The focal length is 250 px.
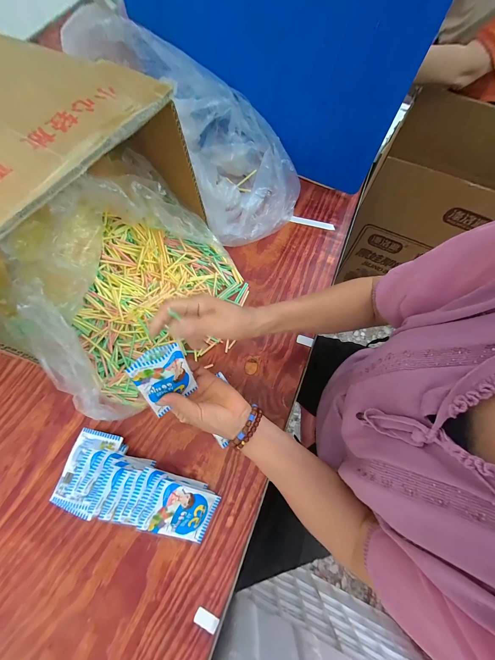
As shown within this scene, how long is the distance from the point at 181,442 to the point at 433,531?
343 millimetres

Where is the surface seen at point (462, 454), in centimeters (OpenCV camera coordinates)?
(15.3, 8.8, 17.7)

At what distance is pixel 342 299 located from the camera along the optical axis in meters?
0.368

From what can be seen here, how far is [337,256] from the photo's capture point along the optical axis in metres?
0.562

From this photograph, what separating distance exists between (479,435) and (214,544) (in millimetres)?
376

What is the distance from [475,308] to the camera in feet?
0.710

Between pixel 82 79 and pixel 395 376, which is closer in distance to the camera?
pixel 395 376

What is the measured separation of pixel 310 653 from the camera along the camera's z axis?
43.4 centimetres

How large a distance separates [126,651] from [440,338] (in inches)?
21.54

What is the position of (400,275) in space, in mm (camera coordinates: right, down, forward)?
(204, -72, 333)

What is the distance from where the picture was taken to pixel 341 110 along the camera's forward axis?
0.568 meters

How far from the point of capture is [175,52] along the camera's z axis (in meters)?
0.468

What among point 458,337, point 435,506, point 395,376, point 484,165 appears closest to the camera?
point 435,506

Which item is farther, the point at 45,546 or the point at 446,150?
the point at 446,150

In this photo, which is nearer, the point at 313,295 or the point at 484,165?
the point at 313,295

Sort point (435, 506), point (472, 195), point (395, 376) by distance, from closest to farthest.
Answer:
point (435, 506) → point (395, 376) → point (472, 195)

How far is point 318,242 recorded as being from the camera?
0.571 meters

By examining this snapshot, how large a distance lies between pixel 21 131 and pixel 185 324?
0.881ft

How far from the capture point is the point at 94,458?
14.59 inches

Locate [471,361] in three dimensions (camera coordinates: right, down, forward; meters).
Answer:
(0.184, 0.026, 0.206)

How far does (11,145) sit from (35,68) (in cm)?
13.1

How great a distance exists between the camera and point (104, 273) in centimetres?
46.1

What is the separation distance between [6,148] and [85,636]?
0.605 metres
